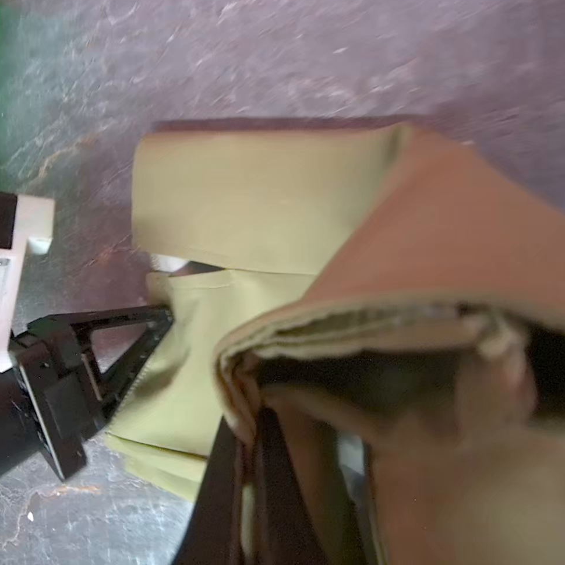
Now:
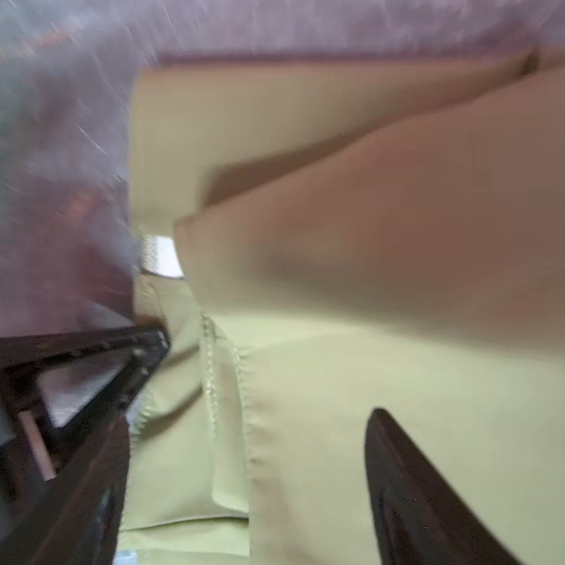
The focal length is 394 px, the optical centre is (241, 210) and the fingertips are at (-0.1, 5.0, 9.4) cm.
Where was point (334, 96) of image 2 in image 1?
[261, 158]
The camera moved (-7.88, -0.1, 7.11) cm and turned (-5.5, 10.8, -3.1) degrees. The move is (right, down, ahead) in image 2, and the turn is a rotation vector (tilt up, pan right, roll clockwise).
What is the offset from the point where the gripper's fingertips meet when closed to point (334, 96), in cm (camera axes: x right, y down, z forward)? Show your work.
Same point in image 1: (261, 158)
Lens distortion: small
Without the rotation = (261, 158) rotated by (5.5, -10.8, 3.1) degrees = (190, 117)
Parallax in x = 190 − 334 = -144 px
Pixels from centre = 190 − 241 = -51 px
Depth = (focal length × move right − pixels from centre × move ahead) ÷ parallax = (394 × (-7.88) − (-51) × 7.11) ÷ (-144) = (-3104.72 − (-362.61)) ÷ (-144) = -2742.11 ÷ (-144) = 19.0 cm
Right of the camera ≈ 4.5 cm
Down from the camera ≈ -5.1 cm
From the fingertips = (right, down, depth) − fingertips = (4.5, -5.1, 19.0) − (-0.1, 5.0, 9.4) = (4.6, -10.1, 9.6) cm
Is that point where the fingertips would close? no
